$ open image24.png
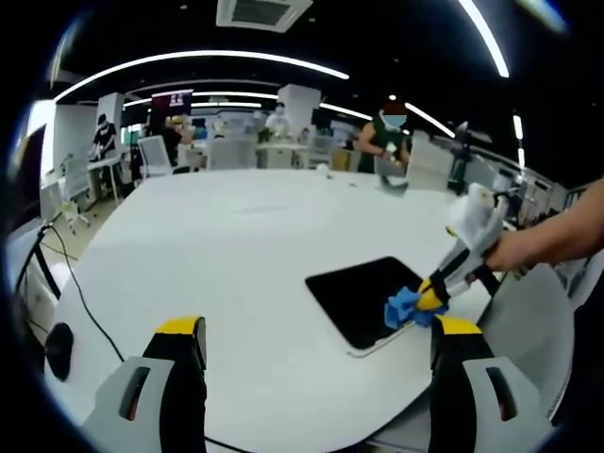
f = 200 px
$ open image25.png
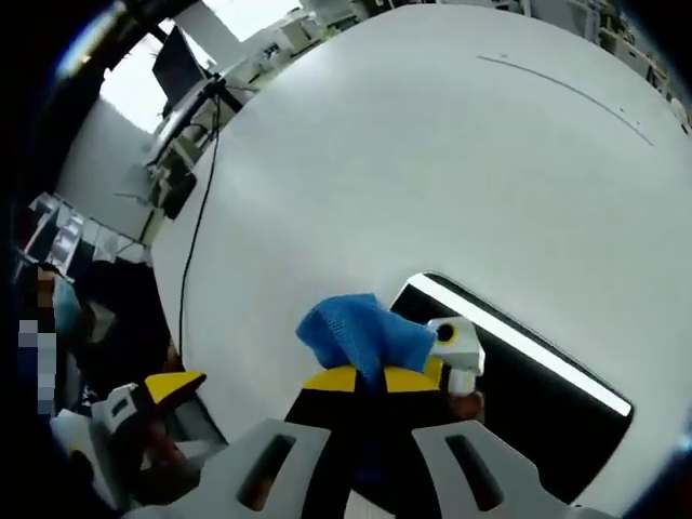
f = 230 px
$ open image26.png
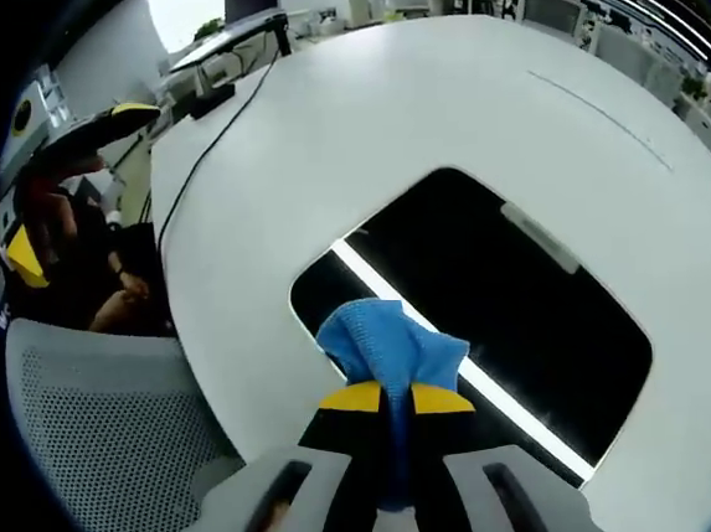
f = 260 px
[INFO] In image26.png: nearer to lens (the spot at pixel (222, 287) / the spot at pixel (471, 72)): the spot at pixel (222, 287)
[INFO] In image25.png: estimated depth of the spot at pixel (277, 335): 166 mm
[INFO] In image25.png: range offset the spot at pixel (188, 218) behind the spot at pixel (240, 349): 123 mm
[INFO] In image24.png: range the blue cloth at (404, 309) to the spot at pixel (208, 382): 281 mm
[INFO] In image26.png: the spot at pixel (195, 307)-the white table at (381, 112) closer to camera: the spot at pixel (195, 307)
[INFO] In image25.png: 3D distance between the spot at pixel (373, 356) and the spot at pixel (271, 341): 101 mm
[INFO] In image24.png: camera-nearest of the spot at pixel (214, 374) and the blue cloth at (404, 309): the spot at pixel (214, 374)
